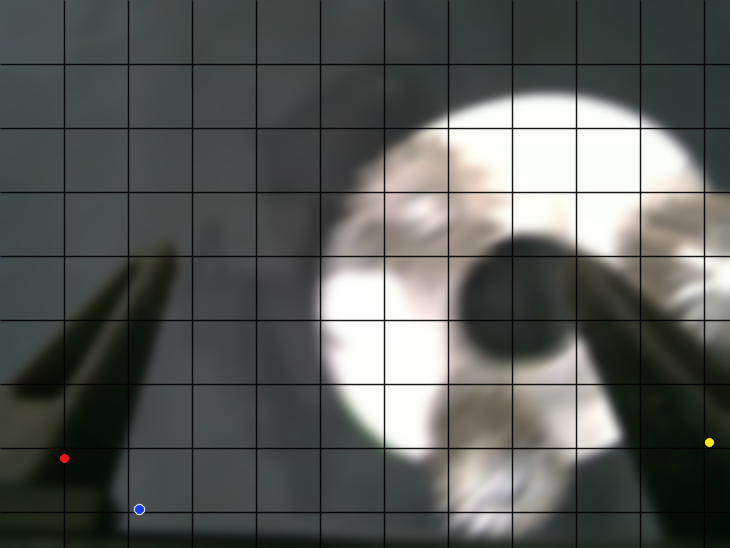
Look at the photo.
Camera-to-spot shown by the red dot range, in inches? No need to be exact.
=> approx. 3 in
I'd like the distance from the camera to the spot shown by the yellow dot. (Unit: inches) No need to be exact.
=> approx. 3 in
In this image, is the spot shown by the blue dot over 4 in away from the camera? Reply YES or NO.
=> YES
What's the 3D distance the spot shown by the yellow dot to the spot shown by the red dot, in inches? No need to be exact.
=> approx. 4 in
